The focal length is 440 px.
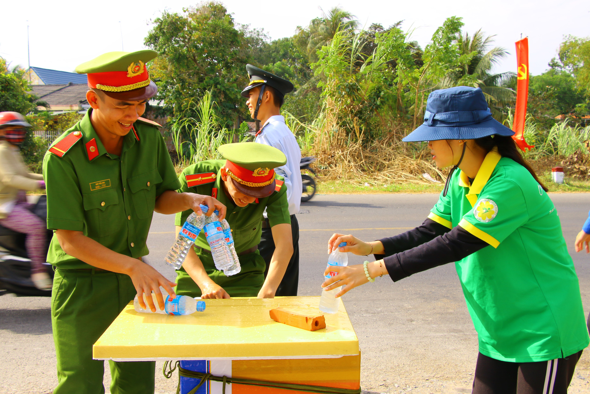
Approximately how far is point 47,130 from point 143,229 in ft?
54.1

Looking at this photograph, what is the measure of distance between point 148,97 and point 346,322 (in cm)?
127

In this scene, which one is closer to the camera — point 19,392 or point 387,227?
point 19,392

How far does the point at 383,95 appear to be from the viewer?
14.3m

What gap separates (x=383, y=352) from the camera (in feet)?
11.0

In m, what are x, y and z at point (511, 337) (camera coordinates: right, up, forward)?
(0.87, -0.56, 1.76)

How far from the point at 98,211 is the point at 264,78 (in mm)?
1857

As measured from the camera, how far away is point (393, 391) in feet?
9.20

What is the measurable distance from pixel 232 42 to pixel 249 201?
15531 millimetres

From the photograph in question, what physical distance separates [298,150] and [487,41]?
76.1 ft

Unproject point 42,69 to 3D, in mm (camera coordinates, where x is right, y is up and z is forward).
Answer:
(-19373, 9738, 33395)

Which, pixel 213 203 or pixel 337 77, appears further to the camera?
pixel 337 77

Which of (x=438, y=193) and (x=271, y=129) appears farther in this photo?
(x=438, y=193)

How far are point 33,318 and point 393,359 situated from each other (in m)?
3.19

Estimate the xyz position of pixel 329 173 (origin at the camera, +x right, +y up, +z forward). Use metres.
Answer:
(1.08, 0.72, 13.54)

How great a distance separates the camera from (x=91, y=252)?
1778mm

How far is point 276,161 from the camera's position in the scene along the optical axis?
7.26 feet

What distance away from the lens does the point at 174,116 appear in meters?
16.3

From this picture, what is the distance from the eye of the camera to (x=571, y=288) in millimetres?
1763

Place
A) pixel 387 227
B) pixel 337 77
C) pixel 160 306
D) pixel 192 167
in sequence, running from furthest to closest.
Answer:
pixel 337 77
pixel 387 227
pixel 192 167
pixel 160 306

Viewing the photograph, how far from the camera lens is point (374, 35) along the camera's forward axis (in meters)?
25.9

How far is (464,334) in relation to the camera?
3679mm

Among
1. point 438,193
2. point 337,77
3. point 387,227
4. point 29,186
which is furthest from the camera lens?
point 337,77
